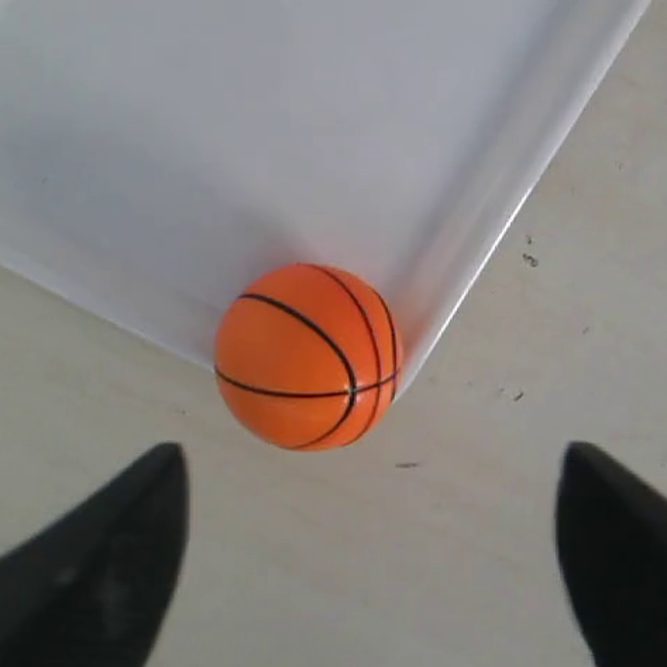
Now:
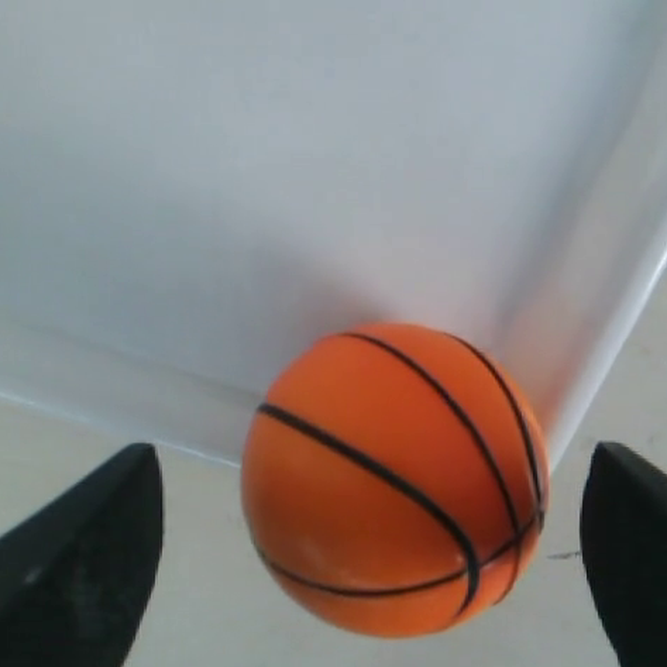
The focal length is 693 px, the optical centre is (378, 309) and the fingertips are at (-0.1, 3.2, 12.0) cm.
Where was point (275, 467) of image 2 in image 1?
[248, 326]
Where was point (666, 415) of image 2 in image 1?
[480, 369]
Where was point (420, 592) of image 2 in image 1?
[320, 401]
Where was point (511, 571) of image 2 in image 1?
[373, 406]
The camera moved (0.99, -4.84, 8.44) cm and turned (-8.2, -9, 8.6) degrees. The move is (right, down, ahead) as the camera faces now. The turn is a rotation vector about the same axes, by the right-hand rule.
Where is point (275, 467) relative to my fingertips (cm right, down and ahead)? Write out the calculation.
Match in image 1: (248, 326)
Lens distortion: small
Corrected for the turn = (248, 326) rotated by (8.2, 9, -8.6) degrees = (354, 238)
Disparity in y = 238 - 467 = -229 px
Pixels from centre = 238 - 309 = -71 px
Depth = (focal length × move down - pixels from centre × move ahead) / disparity = (693 × (-4.84) - (-71) × 8.44) / (-229) = (-3354.12 - (-599.24)) / (-229) = -2754.88 / (-229) = 12.0 cm
Right of the camera = (x - centre x) × depth / focal length = (275 - 378) × 12.0 / 693 = -1.8 cm
Down from the camera = (y - centre y) × depth / focal length = (467 - 309) × 12.0 / 693 = 2.7 cm
Offset = (right, down, depth) - fingertips = (-1.8, 2.7, 12.0) - (-0.1, 3.2, 12.0) = (-1.7, -0.5, 0.0) cm
Would the fingertips close on that exact spot? yes
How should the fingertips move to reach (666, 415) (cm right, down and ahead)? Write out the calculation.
Match in image 1: (480, 369)
Lens distortion: small
Corrected for the turn = (480, 369) rotated by (8.2, 9, -8.6) degrees = (595, 245)
Disparity in y = 245 - 415 = -170 px
Pixels from centre = 245 - 309 = -64 px
Depth = (focal length × move down - pixels from centre × move ahead) / disparity = (693 × (-4.84) - (-64) × 8.44) / (-170) = (-3354.12 - (-540.16)) / (-170) = -2813.96 / (-170) = 16.6 cm
Right of the camera = (x - centre x) × depth / focal length = (666 - 378) × 16.6 / 693 = 6.9 cm
Down from the camera = (y - centre y) × depth / focal length = (415 - 309) × 16.6 / 693 = 2.5 cm
Offset = (right, down, depth) - fingertips = (6.9, 2.5, 16.6) - (-0.1, 3.2, 12.0) = (7.0, -0.7, 4.6) cm
Would the fingertips close on that exact spot? no
